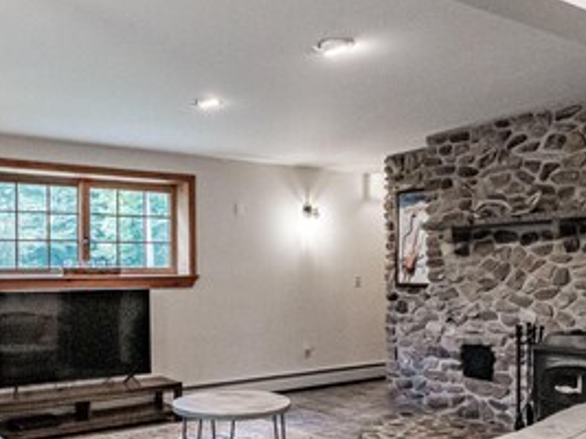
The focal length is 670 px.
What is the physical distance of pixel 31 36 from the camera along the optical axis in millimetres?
3259

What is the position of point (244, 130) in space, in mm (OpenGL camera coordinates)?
(-400, 680, -5434)

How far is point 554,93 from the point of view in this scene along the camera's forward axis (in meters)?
4.64

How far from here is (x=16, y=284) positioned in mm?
5225

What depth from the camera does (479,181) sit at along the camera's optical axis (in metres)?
5.51

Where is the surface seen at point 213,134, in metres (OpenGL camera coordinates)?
(-0.66, 0.67, -5.56)

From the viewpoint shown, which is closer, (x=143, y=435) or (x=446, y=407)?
(x=143, y=435)

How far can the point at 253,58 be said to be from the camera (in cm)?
370

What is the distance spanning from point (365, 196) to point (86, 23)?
5126 mm

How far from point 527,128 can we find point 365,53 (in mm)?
2007

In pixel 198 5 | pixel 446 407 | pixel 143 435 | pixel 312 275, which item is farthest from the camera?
pixel 312 275

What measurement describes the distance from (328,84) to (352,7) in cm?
116

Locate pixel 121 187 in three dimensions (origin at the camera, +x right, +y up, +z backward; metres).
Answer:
(-1.55, 0.27, -6.02)

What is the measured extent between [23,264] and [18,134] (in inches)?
41.3

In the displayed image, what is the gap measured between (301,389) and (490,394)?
2284mm

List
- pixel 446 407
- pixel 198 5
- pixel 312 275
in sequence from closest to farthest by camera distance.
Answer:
1. pixel 198 5
2. pixel 446 407
3. pixel 312 275

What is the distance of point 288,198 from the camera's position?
23.5 ft

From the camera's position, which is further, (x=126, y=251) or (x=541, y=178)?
(x=126, y=251)

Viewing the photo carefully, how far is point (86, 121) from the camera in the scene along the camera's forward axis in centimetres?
497

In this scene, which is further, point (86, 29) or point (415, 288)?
point (415, 288)

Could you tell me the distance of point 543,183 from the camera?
506 centimetres

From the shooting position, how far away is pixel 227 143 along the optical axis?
5948 mm

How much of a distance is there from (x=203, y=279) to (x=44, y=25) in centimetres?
355
